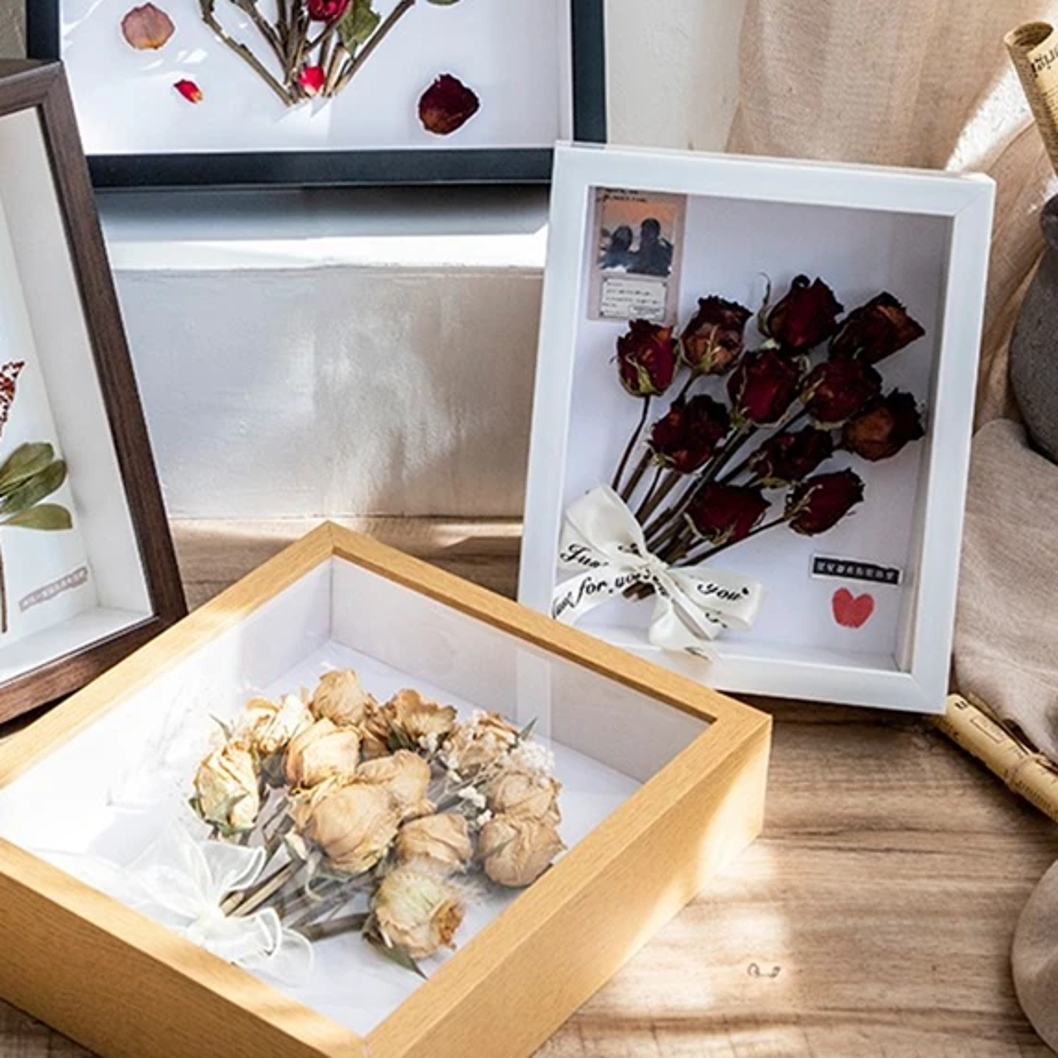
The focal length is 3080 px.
### How wide do my fingers need to spread to hold the dried cream rose @ (417, 909)? [inches]
1.3

### How far is the dried cream rose @ (417, 909) located from the white ribbon bow @ (198, 898)? [inches]
3.4

### what length is the white ribbon bow @ (198, 898)
[inches]
4.1

### What is the depth value of the white ribbon bow @ (198, 898)? [inches]
47.1

